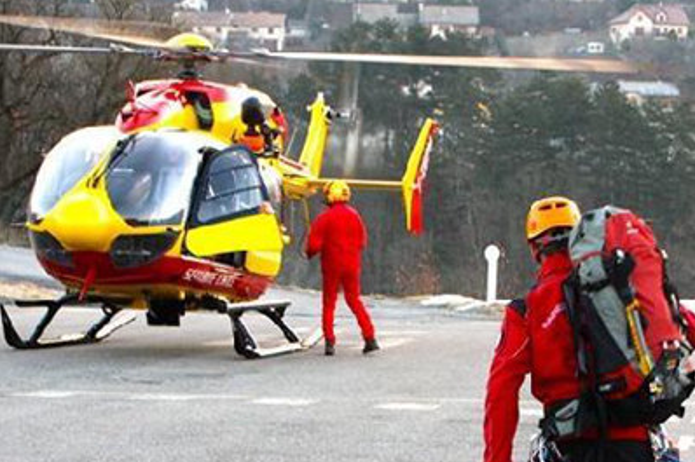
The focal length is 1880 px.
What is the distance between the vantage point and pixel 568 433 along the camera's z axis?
256 inches

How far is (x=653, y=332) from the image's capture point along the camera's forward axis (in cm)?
646

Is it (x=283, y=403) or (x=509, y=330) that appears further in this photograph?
(x=283, y=403)

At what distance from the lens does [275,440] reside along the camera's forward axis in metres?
13.6

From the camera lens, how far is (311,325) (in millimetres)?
26389

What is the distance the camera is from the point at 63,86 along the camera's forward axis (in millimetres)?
51628

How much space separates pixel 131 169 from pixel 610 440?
514 inches

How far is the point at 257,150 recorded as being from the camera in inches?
825

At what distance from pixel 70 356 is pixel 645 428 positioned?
13.8 m

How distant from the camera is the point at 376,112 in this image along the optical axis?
68981mm

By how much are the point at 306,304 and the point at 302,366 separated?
1189 centimetres

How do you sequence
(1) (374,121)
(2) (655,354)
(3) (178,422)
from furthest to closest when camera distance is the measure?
(1) (374,121), (3) (178,422), (2) (655,354)

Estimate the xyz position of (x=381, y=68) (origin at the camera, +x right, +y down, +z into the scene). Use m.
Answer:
(1.24, -5.89, 68.48)

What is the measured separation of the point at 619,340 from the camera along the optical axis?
21.1 feet

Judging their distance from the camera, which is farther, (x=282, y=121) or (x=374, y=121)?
(x=374, y=121)

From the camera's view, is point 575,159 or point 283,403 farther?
point 575,159

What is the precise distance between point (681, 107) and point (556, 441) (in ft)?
224

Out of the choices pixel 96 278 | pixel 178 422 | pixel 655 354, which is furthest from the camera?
pixel 96 278

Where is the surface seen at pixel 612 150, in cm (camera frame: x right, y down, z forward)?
(1005, -306, 7115)

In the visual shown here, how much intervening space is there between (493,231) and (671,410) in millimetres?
64635

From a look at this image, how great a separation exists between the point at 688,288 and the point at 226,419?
5418cm

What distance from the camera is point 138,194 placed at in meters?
19.0

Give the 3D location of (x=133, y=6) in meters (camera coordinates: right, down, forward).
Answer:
(-6.01, -6.34, 53.65)
